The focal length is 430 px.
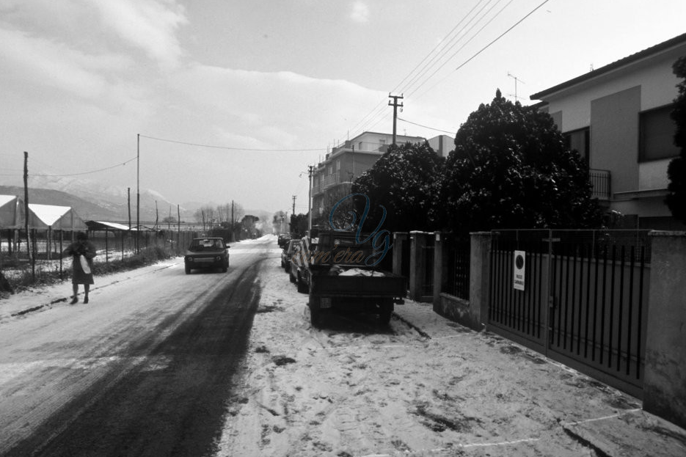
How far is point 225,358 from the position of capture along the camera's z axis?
20.9 ft

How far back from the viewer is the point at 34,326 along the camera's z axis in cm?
842

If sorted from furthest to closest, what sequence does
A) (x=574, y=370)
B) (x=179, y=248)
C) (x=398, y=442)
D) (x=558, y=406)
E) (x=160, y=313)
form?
(x=179, y=248), (x=160, y=313), (x=574, y=370), (x=558, y=406), (x=398, y=442)

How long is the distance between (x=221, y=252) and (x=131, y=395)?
16198 millimetres

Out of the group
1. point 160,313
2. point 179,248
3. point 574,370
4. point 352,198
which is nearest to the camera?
point 574,370

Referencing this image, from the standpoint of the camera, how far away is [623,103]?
13583 mm

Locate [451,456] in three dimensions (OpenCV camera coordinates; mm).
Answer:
(909, 1912, 3617)

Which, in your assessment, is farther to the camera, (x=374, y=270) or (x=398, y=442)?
(x=374, y=270)

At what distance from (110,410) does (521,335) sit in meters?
5.95

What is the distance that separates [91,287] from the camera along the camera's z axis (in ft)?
46.6

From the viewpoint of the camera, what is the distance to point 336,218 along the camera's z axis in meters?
27.0

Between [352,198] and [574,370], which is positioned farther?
[352,198]

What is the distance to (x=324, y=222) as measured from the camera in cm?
3281

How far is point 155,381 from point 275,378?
57.3 inches

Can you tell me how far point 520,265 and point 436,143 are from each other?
43.7 meters

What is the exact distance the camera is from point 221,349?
6852 millimetres

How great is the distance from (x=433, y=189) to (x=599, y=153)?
18.8 ft

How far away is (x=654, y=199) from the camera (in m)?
12.8

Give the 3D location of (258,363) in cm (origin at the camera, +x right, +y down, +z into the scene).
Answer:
(-121, 193, 616)

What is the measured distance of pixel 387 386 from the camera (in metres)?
5.31

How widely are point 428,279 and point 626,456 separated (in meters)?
8.81

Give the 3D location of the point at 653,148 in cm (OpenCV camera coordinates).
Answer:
(920, -237, 1284)

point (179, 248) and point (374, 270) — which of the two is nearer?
point (374, 270)
